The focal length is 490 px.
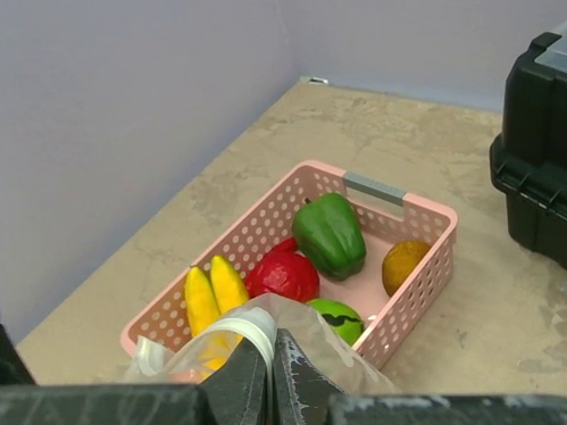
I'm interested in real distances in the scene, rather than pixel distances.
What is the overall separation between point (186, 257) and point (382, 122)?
35.0 cm

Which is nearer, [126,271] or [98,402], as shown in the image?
[98,402]

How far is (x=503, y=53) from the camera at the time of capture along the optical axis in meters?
0.638

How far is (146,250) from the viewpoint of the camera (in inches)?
27.53

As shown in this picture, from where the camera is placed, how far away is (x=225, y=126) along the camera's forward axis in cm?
83.5

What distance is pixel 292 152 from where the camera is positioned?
757mm

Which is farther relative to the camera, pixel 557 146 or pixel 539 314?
pixel 539 314

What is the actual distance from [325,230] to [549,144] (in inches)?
8.95

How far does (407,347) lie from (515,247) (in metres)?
0.161

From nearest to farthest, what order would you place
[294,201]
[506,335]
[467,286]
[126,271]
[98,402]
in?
[98,402]
[506,335]
[467,286]
[294,201]
[126,271]

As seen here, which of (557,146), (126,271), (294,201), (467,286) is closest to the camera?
(557,146)

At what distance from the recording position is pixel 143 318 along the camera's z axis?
49.6cm

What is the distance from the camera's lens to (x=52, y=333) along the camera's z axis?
0.640 meters

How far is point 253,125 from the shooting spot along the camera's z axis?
0.847 metres

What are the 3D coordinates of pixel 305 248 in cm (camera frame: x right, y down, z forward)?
(2.4, 4.1, 56.0)

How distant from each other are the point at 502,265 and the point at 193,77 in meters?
0.515

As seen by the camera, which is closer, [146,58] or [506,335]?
[506,335]

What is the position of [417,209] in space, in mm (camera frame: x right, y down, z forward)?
(134, -3, 495)

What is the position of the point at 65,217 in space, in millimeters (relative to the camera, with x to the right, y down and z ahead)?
(-301, 7, 673)

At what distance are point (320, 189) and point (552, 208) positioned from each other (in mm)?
259

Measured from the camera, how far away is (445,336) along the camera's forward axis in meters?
0.474

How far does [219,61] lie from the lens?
786 millimetres

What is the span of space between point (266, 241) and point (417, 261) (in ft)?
0.602
